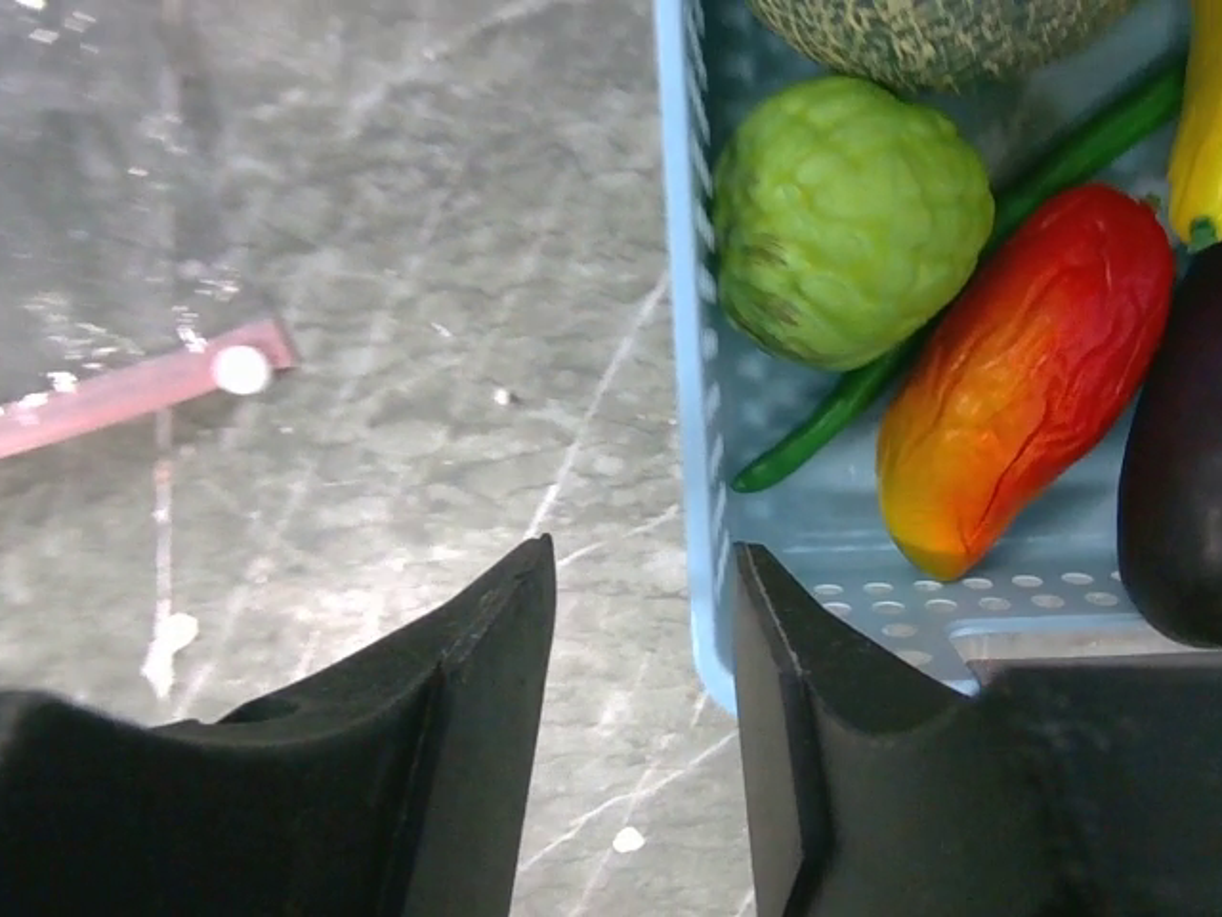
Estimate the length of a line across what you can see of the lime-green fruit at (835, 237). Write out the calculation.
Real size ~ 6.4 cm
Opposite edges: (783, 356), (897, 99)
Size in pixels = sqrt((897 - 783)**2 + (356 - 99)**2) = 281 px
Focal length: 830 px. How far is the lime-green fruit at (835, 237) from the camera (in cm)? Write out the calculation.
Depth = focal length * real size / size in pixels = 830 * 6.4 / 281 = 18.9 cm
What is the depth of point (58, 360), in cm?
27.9
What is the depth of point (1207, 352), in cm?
20.6
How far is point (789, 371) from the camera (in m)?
0.262
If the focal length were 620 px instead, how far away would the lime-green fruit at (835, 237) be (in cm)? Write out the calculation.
Depth = focal length * real size / size in pixels = 620 * 6.4 / 281 = 14.1 cm
